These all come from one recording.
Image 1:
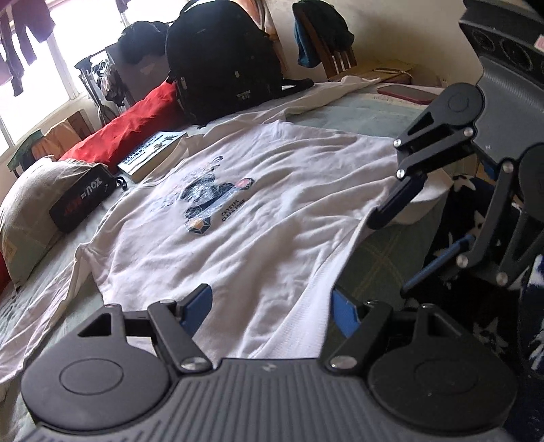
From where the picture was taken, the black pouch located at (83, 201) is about 0.529 metres away.
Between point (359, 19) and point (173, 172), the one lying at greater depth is point (359, 19).
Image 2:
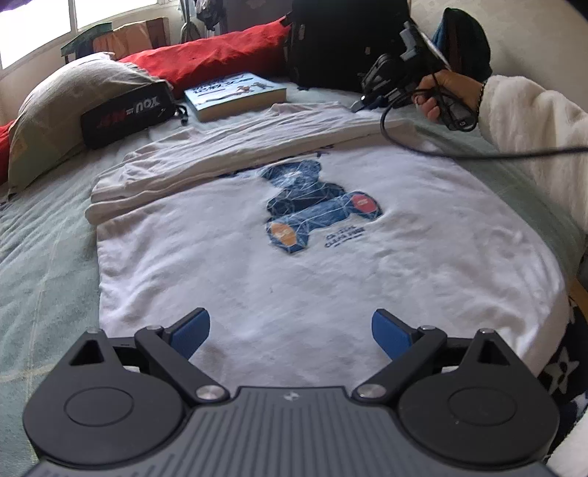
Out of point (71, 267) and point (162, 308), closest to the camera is point (162, 308).
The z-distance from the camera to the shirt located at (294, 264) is 0.198 metres.
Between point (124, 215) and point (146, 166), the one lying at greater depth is point (146, 166).
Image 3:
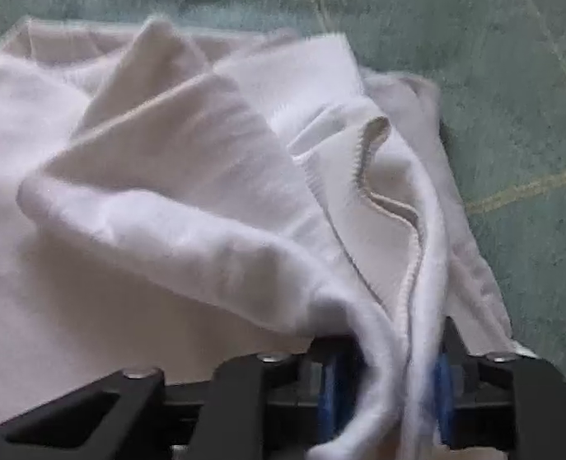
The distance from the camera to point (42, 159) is 0.173 metres.
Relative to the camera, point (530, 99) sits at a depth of 0.309 metres.
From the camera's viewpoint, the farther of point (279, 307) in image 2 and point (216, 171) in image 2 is point (216, 171) in image 2.
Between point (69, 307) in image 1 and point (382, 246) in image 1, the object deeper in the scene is point (69, 307) in image 1.
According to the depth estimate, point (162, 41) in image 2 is 1.239 metres from the camera.
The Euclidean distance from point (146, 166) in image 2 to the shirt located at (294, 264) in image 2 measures 0.255 metres.
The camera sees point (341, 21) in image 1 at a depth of 1.005 metres.
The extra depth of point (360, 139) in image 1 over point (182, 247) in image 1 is 0.061 metres.
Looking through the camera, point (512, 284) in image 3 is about 0.256 metres away.
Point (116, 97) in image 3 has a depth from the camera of 0.158 metres.
